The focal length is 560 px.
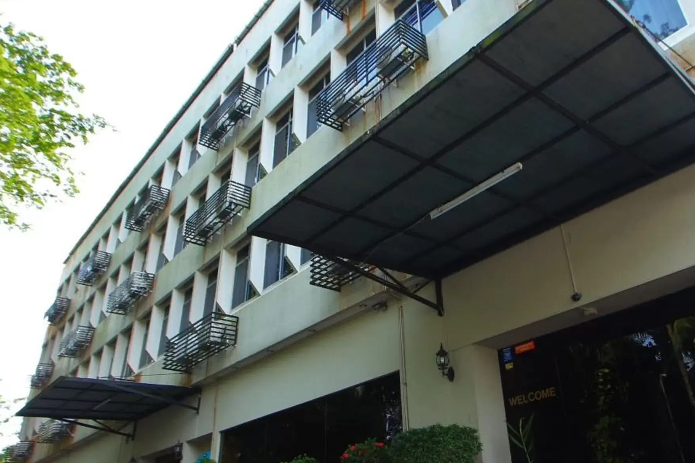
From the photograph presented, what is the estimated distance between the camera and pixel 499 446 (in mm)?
7668

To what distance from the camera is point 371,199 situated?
7.15 m

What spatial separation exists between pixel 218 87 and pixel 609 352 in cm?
1584

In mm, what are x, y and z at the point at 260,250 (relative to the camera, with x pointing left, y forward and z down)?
(2050, 13707, 464)

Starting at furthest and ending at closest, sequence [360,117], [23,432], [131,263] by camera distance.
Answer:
[23,432], [131,263], [360,117]

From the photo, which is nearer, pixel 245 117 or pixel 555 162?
pixel 555 162

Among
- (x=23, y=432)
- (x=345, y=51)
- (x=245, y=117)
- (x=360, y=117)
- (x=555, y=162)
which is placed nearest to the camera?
(x=555, y=162)

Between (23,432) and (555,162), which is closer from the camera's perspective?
(555,162)

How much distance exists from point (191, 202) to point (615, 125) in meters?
14.9

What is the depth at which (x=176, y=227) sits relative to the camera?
1911 cm

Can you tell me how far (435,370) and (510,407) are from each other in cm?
123

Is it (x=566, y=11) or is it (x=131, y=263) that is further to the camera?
(x=131, y=263)

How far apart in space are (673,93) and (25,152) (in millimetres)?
14021

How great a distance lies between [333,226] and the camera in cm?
770

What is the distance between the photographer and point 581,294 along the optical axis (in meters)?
6.86

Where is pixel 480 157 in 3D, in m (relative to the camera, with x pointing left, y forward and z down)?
(-1.56, 6.43, -0.86)

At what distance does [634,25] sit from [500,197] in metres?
2.73

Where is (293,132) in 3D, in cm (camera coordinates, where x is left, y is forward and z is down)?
(131, 1405, -247)

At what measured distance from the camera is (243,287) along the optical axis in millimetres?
14308

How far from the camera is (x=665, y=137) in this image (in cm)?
600

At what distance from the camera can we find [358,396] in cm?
1008

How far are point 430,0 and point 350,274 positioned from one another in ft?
19.6

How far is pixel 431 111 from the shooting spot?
19.2 ft
